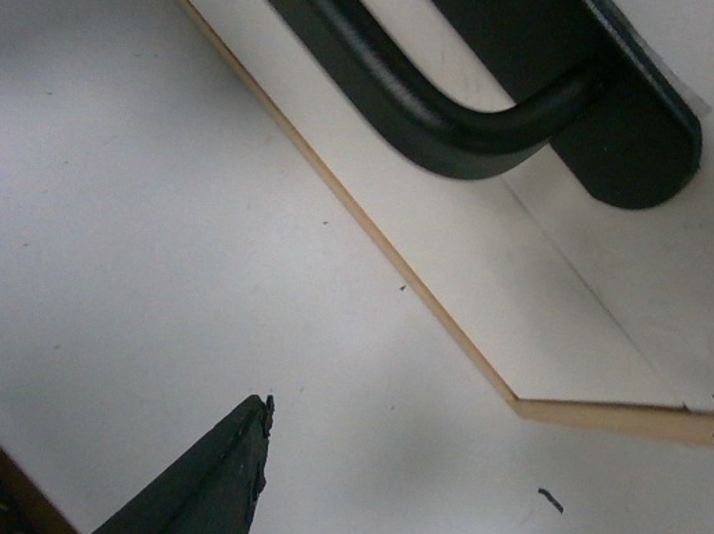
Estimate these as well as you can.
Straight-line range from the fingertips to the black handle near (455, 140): 1.8in.
